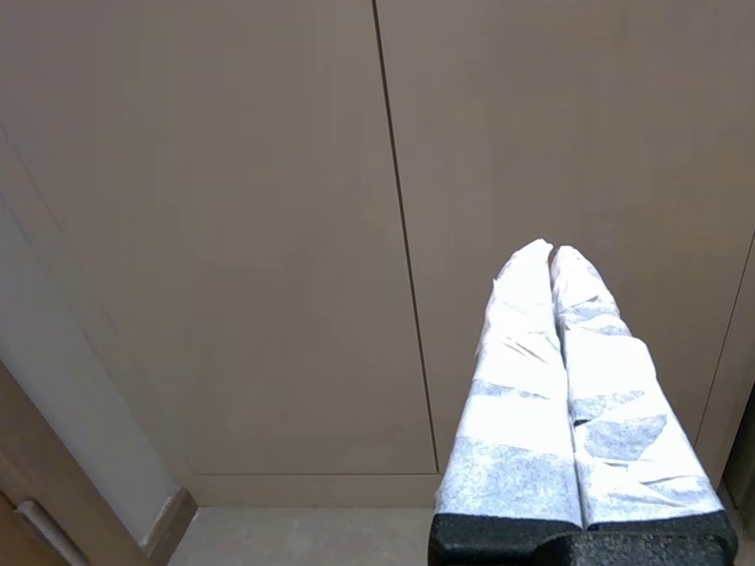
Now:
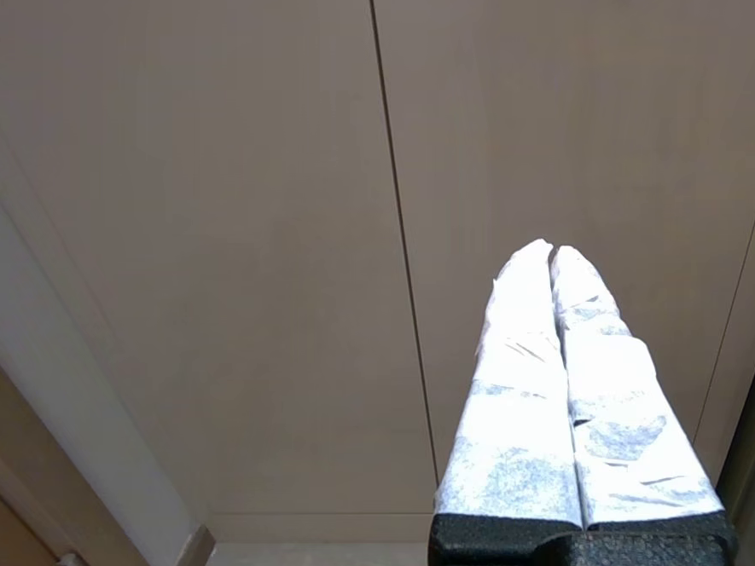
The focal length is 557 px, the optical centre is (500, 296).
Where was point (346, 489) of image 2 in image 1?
[336, 451]
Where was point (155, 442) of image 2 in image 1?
[135, 397]
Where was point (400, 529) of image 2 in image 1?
[392, 495]
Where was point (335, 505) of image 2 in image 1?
[324, 467]
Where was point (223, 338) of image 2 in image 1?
[204, 279]
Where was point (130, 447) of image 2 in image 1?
[108, 400]
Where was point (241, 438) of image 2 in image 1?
[224, 392]
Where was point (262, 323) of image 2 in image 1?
[246, 262]
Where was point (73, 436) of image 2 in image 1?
[45, 383]
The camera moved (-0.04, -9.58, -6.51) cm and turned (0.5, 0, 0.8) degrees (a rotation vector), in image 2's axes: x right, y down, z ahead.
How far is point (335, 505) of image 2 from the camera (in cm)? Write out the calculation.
Match in image 1: (324, 467)
Lens distortion: small
Without the rotation = (324, 467) rotated by (-0.5, 0, -0.8) degrees = (326, 475)
Shift in y = 475 - 505 = -30 px
Pixels from centre = 475 - 296 = 179 px
Depth = (focal length · move down - pixels from centre · move ahead) / shift = (557 · (-9.58) - 179 · (-6.51)) / (-30) = (-5336.06 - (-1165.29)) / (-30) = -4170.77 / (-30) = 139.0 cm
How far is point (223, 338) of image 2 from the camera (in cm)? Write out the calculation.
Match in image 1: (204, 279)
Lens distortion: small
Without the rotation = (204, 279) rotated by (-0.5, 0, -0.8) degrees = (204, 288)
Shift in y = 288 - 338 = -50 px
Pixels from centre = 288 - 296 = -8 px
Depth = (focal length · move down - pixels from centre · move ahead) / shift = (557 · (-9.58) - (-8) · (-6.51)) / (-50) = (-5336.06 - 52.08) / (-50) = -5388.14 / (-50) = 107.8 cm
